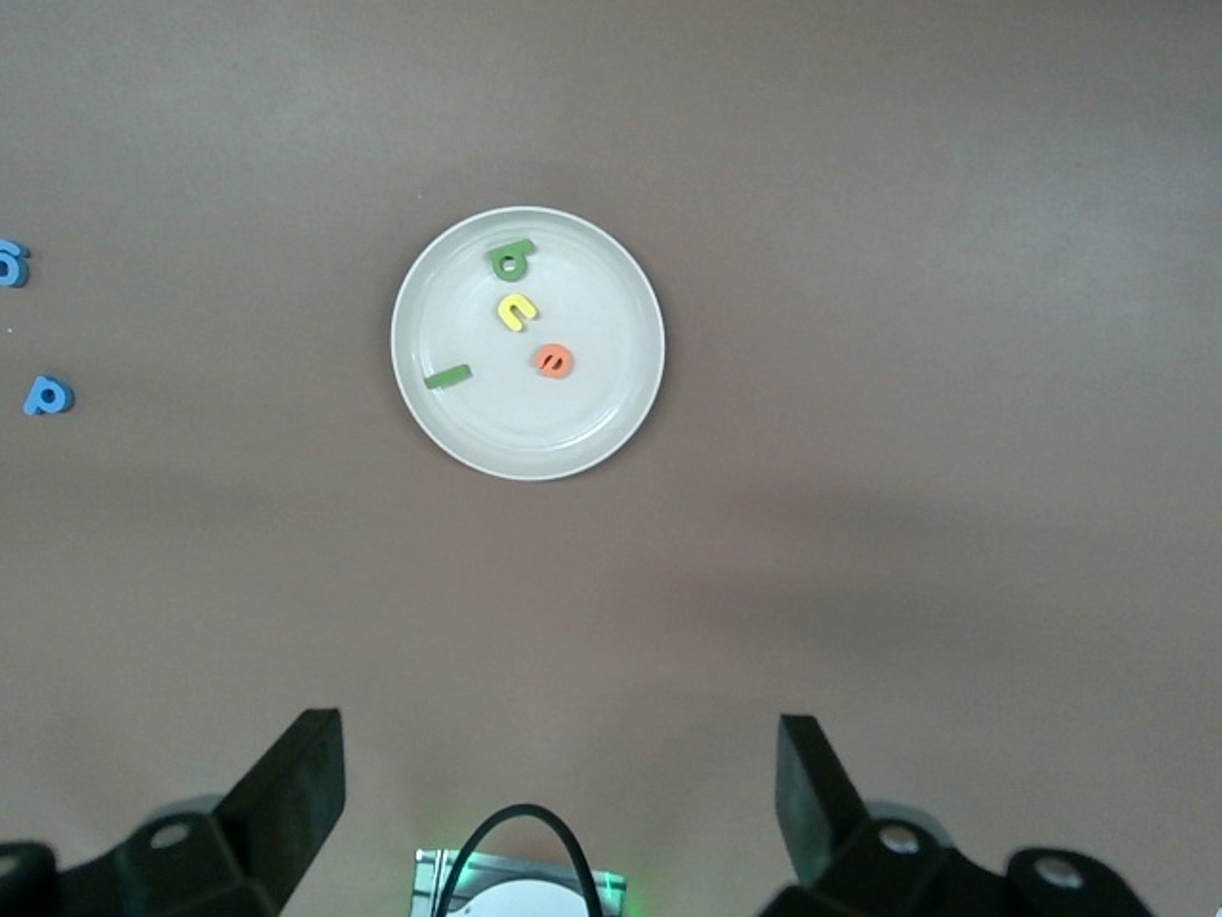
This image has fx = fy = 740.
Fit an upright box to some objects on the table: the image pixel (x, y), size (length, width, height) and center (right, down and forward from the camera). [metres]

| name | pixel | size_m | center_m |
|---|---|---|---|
| white plate | [550, 371] | [0.196, 0.194, 0.019] | [-0.061, -0.083, 0.556] |

